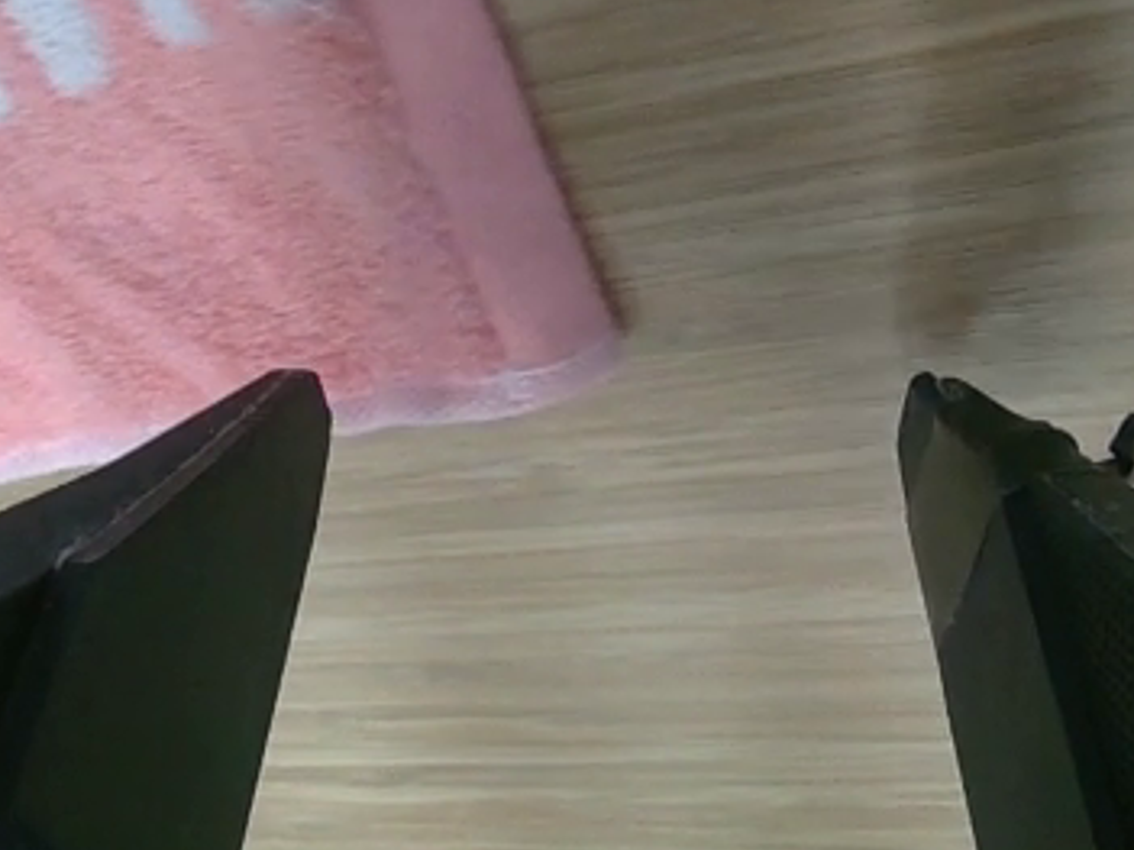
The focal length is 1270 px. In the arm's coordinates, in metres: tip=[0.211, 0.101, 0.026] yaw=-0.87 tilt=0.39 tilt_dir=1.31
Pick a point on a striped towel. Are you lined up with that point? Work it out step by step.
Striped towel: at (56, 92)
Spot straight below the gripper: (634, 338)
Offset right in the image ≈ -0.075 m
Offset up in the image ≈ 0.026 m
Image right, in the arm's axes = (cos(yaw), sin(yaw)) = (cos(-0.87), sin(-0.87)) = (0.645, -0.764)
Image up, in the arm's axes = (-sin(yaw), cos(yaw)) = (0.764, 0.645)
Move = offset right · image right + offset up · image up = -0.075 · (0.645, -0.764) + 0.026 · (0.764, 0.645) = (-0.029, 0.074) m
Target = tip + move = (0.211, 0.101) + (-0.029, 0.074) = (0.182, 0.175) m
Length of the move = √((-0.029)² + 0.074²) = 0.079 m
Lined up (within 0.02 m)? 0.079 ≥ 0.02, so no
